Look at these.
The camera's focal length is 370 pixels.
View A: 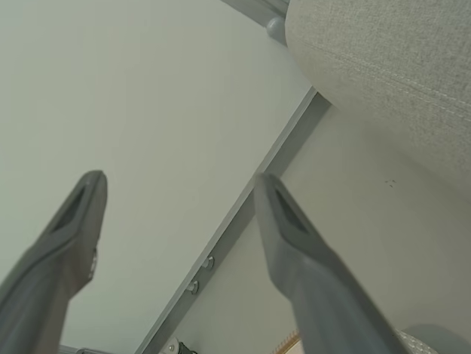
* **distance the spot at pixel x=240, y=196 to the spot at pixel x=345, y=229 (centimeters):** 26.2
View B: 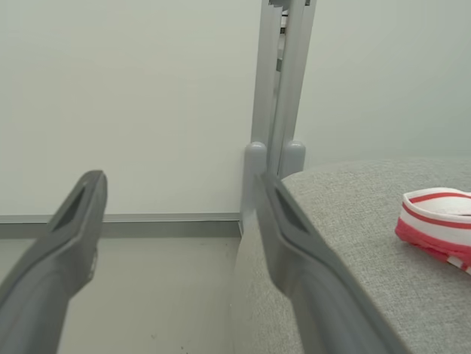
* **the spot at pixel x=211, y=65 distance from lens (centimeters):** 58.7
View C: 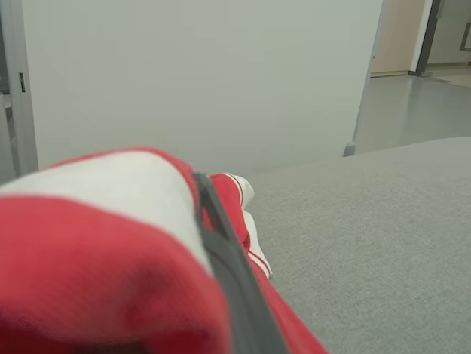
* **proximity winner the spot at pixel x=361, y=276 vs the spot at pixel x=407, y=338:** spot at pixel x=407, y=338
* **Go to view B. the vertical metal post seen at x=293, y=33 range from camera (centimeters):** 58.1
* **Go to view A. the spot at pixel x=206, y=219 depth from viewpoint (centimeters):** 89.7
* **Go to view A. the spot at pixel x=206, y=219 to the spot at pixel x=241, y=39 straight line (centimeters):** 41.9
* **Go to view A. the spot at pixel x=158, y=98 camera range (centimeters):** 72.3
